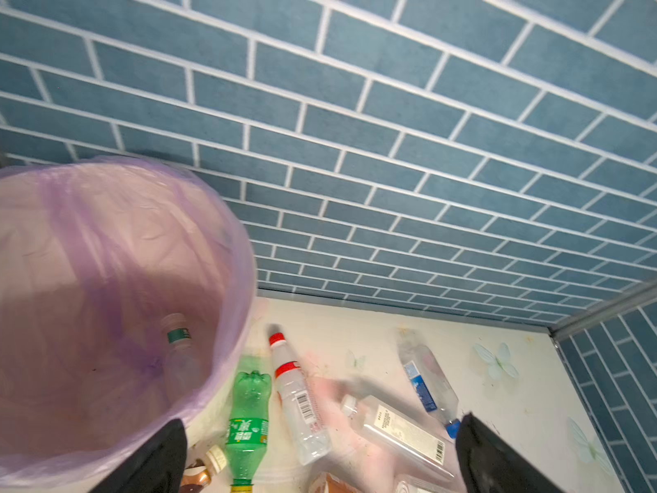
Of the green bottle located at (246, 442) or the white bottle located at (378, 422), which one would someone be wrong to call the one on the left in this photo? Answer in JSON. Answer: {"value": "the white bottle"}
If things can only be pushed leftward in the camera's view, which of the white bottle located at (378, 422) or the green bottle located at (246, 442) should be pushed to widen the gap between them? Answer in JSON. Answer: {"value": "the green bottle"}
